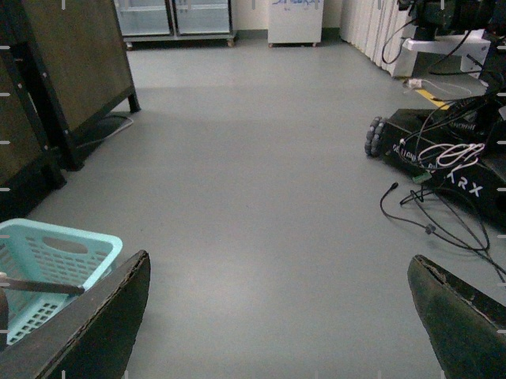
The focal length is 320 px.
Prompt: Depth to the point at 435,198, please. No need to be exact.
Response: 1.01 metres

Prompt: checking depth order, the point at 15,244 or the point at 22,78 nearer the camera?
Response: The point at 15,244

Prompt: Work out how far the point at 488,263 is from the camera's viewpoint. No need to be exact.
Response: 0.76 metres

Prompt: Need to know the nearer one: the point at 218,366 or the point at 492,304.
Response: The point at 492,304

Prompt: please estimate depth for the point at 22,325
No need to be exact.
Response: 0.64 metres

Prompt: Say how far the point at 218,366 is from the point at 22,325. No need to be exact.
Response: 0.42 metres

